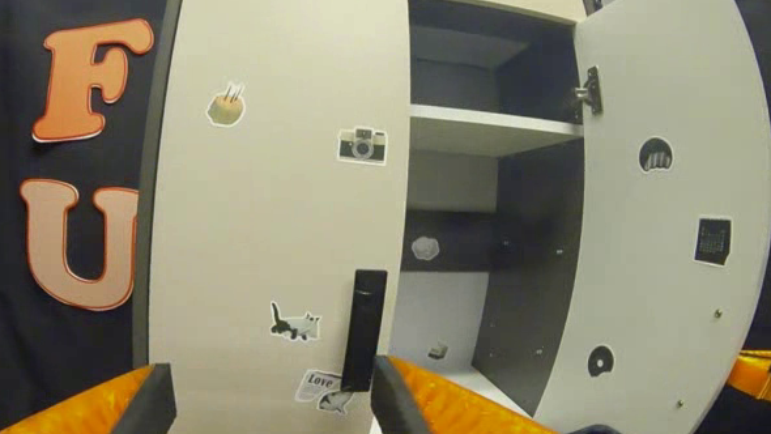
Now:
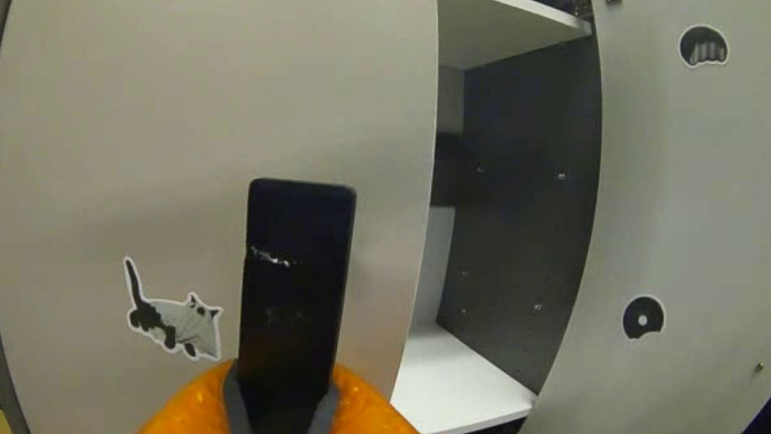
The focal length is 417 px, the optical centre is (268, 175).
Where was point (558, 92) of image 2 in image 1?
[561, 181]
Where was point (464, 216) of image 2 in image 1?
[494, 279]
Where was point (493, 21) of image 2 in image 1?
[502, 134]
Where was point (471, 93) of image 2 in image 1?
[502, 177]
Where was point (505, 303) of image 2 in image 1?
[518, 349]
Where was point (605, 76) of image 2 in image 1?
[587, 173]
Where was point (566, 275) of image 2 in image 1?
[556, 327]
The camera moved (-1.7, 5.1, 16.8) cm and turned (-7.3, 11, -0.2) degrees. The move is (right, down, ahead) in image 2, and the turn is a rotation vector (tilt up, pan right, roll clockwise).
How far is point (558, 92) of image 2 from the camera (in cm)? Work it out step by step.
Same point in image 1: (561, 181)
Lens distortion: too large to triangulate
Estimated depth ≈ 36.6 cm
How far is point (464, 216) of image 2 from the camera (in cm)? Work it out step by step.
Same point in image 1: (494, 279)
Lens distortion: too large to triangulate
Estimated depth ≈ 56.0 cm
